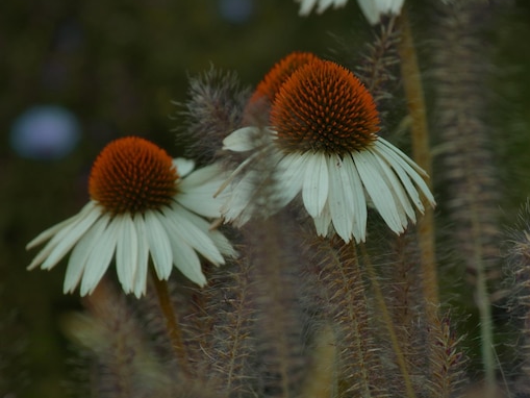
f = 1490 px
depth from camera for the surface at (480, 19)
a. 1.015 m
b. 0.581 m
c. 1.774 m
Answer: b
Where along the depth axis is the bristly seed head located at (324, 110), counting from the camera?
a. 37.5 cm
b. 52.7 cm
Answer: b
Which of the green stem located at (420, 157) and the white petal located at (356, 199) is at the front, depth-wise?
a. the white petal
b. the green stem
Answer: a
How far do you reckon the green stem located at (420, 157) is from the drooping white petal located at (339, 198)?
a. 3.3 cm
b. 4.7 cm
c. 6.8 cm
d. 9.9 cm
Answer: d
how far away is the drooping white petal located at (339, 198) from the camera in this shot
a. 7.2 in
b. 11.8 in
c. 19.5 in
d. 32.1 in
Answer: c
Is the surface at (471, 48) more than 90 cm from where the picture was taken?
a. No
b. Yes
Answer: a
